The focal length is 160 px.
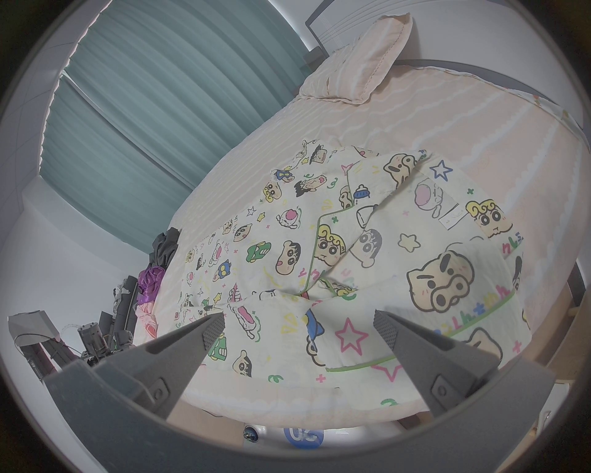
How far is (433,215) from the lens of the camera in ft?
0.444

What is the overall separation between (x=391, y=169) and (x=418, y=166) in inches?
1.62

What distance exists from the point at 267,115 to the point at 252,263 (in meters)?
1.526

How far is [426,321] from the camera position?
84 millimetres

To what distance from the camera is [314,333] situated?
12.3 cm

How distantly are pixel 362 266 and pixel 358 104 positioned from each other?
1.498 ft

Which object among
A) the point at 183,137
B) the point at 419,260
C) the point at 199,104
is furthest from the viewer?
the point at 183,137

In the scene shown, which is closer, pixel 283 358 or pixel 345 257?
pixel 283 358

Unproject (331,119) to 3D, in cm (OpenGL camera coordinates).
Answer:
(10.2, 32.7, -37.5)

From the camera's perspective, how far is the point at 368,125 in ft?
0.879

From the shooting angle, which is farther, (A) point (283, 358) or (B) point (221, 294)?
(B) point (221, 294)

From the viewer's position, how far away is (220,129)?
1210mm

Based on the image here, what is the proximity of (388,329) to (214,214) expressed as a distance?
22.63 inches

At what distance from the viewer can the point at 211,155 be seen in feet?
4.437

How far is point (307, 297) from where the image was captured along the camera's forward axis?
0.548 ft

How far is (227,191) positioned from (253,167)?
0.458ft

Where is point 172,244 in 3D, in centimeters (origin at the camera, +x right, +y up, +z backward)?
(-60.3, -3.8, -65.9)

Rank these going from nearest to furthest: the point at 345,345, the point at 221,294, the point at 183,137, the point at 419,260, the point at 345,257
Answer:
1. the point at 345,345
2. the point at 419,260
3. the point at 345,257
4. the point at 221,294
5. the point at 183,137

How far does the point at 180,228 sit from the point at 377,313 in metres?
1.043

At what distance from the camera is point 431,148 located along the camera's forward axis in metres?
0.166

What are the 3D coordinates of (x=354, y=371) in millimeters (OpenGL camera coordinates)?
(45, -102, -94)

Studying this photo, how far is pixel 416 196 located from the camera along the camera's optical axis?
15.7 cm

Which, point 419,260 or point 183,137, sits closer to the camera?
point 419,260
